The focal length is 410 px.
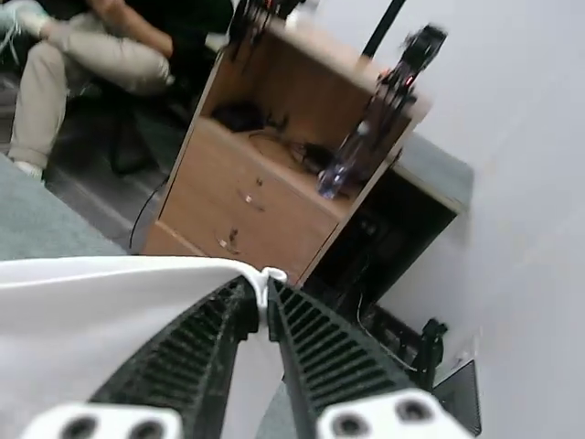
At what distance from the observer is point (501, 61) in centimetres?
133.7

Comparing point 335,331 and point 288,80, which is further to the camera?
point 288,80

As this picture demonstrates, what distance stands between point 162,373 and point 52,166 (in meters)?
1.556

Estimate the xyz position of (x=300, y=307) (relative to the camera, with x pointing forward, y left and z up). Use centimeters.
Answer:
(10.9, -0.3, -2.4)

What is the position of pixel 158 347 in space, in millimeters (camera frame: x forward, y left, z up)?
(92, 28, -29)

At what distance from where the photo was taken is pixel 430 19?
4.532 feet

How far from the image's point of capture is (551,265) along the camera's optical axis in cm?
118.0

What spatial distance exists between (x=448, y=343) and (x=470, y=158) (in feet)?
2.102

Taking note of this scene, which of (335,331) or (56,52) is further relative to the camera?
(56,52)

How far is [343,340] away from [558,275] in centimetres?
124.6

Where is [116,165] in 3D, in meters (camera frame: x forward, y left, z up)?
(1.525, 0.625, 0.180)

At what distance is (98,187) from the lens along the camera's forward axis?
144.6 centimetres

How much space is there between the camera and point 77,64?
1.272 meters

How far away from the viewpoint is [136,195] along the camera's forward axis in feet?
4.919

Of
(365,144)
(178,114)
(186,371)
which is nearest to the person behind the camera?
(186,371)

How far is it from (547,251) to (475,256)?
22.5 cm

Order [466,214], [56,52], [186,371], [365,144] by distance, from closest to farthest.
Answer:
1. [186,371]
2. [365,144]
3. [56,52]
4. [466,214]

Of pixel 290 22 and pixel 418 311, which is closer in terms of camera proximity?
pixel 290 22

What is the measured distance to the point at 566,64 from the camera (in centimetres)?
125.8

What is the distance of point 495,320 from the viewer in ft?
4.062

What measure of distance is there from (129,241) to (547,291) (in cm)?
121.8

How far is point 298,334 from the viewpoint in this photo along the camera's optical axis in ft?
0.326

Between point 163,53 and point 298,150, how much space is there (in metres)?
0.578
